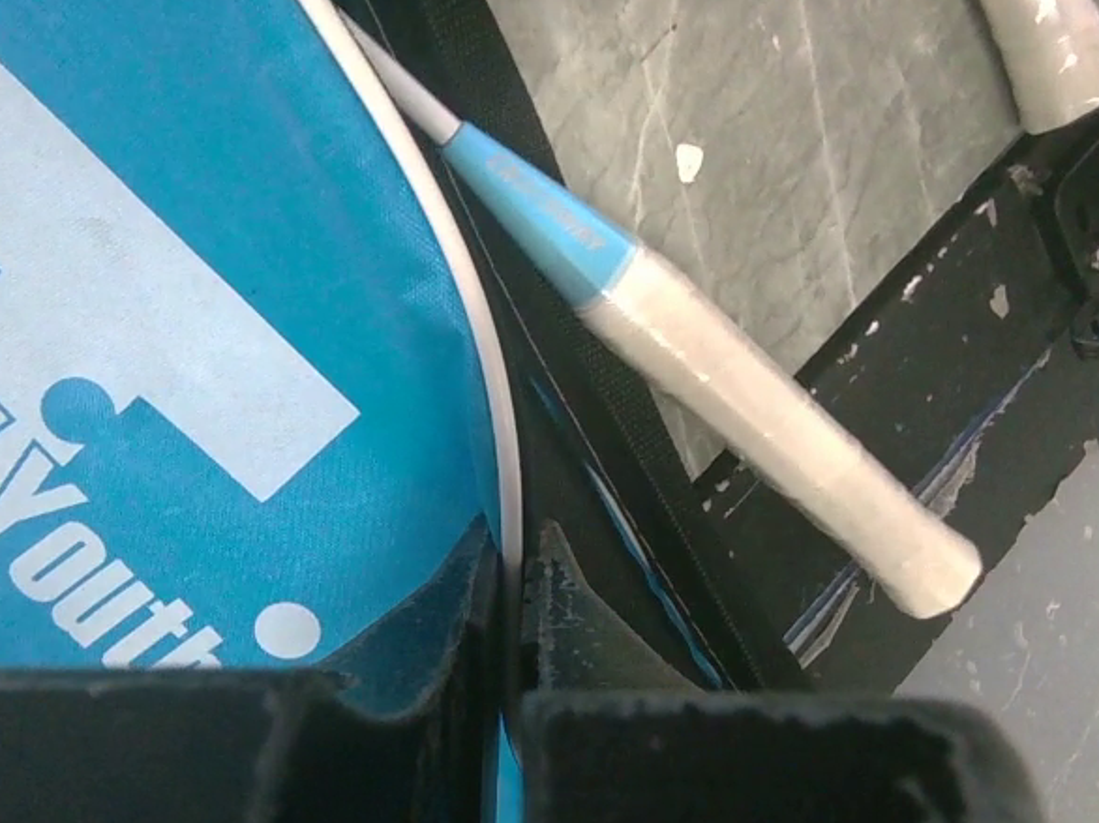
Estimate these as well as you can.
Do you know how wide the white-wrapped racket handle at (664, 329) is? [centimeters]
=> 2.1 centimeters
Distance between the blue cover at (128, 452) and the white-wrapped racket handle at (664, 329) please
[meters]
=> 0.109 meters
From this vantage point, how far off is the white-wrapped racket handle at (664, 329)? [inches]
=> 6.9 inches
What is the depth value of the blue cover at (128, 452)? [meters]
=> 0.146 meters
